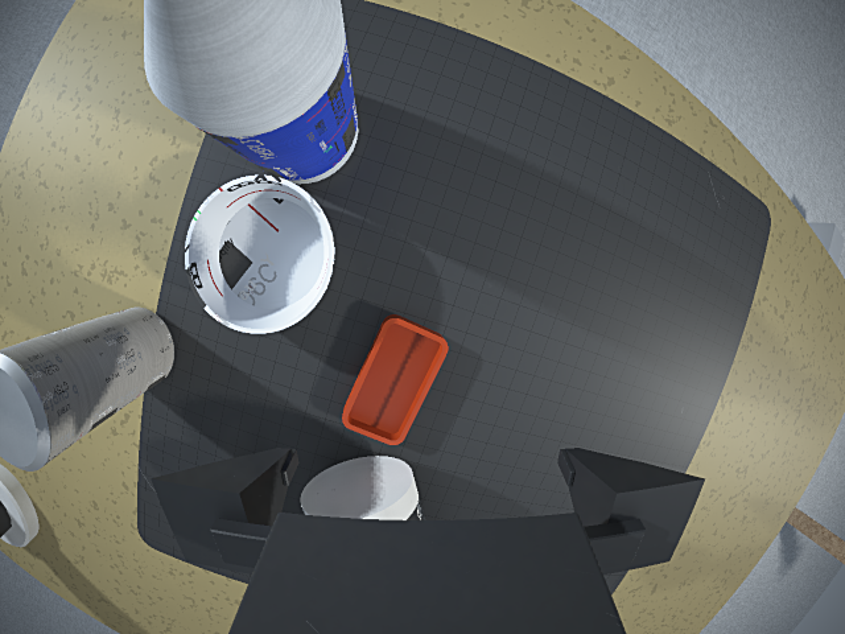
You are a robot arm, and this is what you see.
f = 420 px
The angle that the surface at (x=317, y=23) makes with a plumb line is 28°.
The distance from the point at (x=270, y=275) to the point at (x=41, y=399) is 14.8 cm.
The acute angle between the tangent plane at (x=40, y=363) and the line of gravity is 0°.
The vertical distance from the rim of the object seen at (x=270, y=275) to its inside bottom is 3.1 cm.
